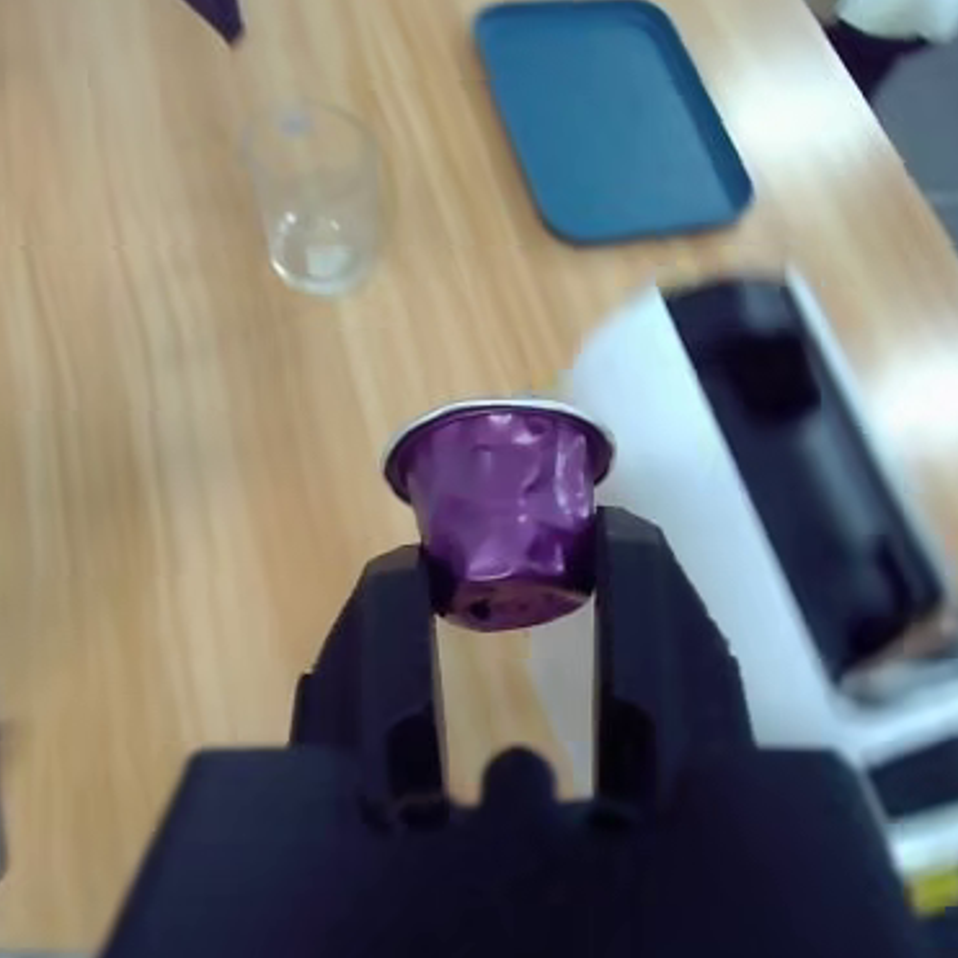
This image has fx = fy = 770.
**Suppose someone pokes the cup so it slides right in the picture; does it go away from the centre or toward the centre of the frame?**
toward the centre

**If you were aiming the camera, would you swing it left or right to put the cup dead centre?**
left

